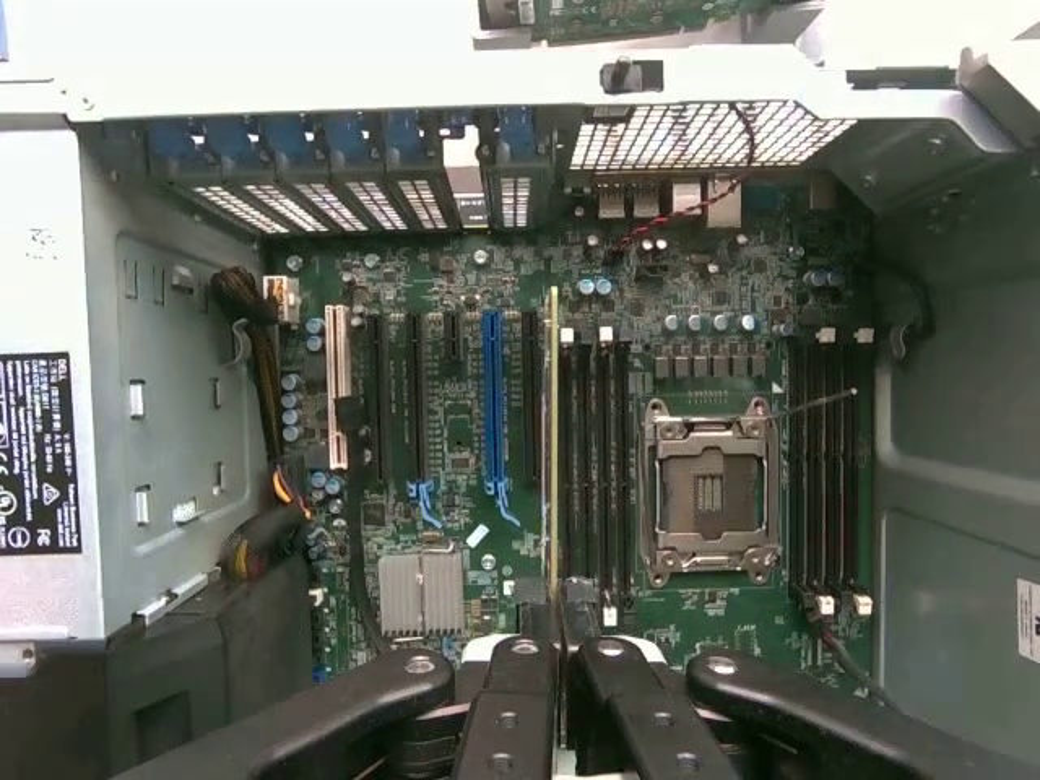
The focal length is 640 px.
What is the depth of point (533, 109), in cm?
22.5
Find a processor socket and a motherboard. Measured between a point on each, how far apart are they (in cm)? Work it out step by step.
Processor socket: pixel (709, 475), depth ≈ 34.8 cm
Motherboard: pixel (634, 418), depth ≈ 34.9 cm
Difference in the image plane ≈ 5.1 cm
Depth difference = 34.9 - 34.8 = 0.1 cm
Straight-line distance = √(difference in the image plane² + depth difference²) = √(5.1² + 0.1²) = 5.1 cm
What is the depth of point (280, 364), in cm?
34.7
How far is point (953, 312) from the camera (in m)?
0.291
